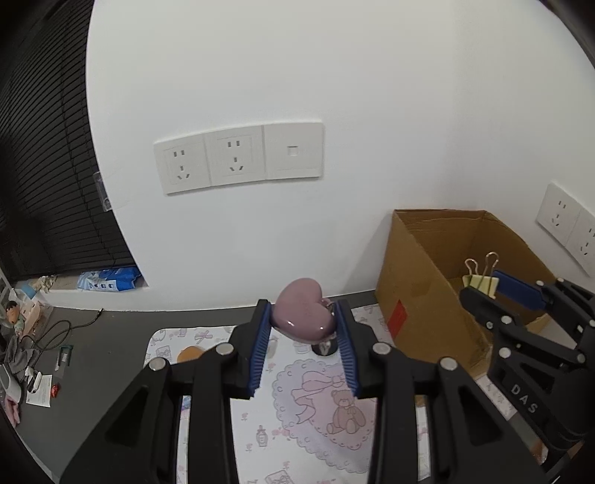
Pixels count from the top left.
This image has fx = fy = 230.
| the clip located at x=482, y=283 vs the pink heart keychain located at x=303, y=317 closest | the pink heart keychain |
| distance between the patterned mat located at x=298, y=410 and the clip located at x=482, y=283 | 33.5cm |
| point x=378, y=204 farther than point x=162, y=95 by | 16.8cm |
